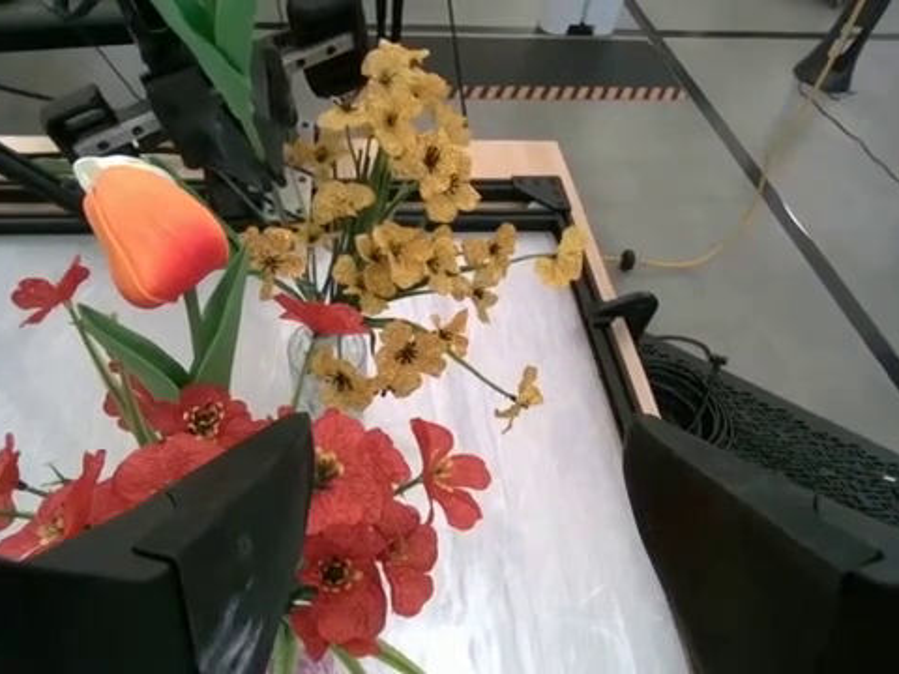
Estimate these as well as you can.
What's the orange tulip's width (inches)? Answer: Maybe 1.2in.
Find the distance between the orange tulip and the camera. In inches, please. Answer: It's about 6.9in away.
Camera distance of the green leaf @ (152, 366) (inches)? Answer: It's roughly 8.2in from the lens.
